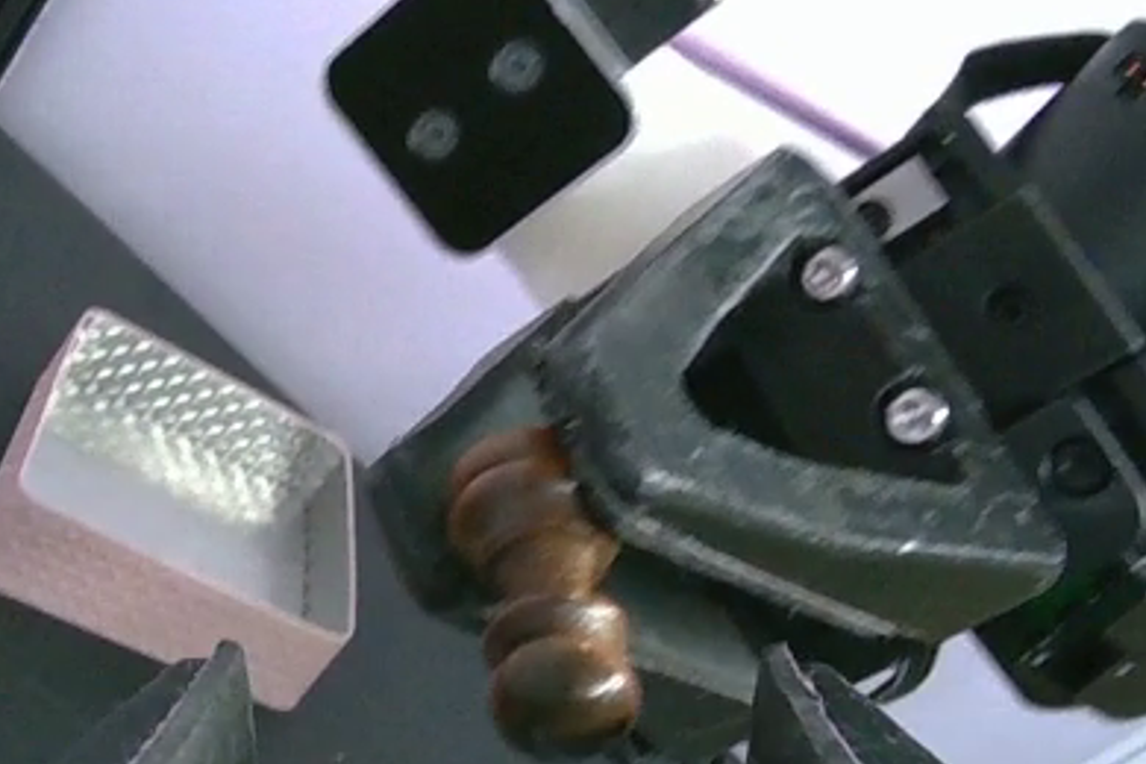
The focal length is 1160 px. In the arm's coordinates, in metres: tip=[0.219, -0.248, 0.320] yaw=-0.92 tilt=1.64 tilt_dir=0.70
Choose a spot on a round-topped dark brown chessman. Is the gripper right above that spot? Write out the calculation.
Round-topped dark brown chessman: pixel (556, 642)
Spot straight below the gripper: below the picture
Gap right in the picture ≈ 0.005 m
Gap up in the picture ≈ 0.013 m
Picture right, in the arm's axes = (cos(yaw), sin(yaw)) = (cos(-0.92), sin(-0.92)) = (0.606, -0.796)
Picture up, in the arm's axes = (-sin(yaw), cos(yaw)) = (0.796, 0.606)
Move = gap right · picture right + gap up · picture up = 0.005 · (0.606, -0.796) + 0.013 · (0.796, 0.606) = (0.013, 0.004) m
Target = tip + move = (0.219, -0.248) + (0.013, 0.004) = (0.232, -0.244) m
Length of the move = √(0.013² + 0.004²) = 0.014 m
Lined up (within 0.02 m)? 0.014 < 0.02, so yes
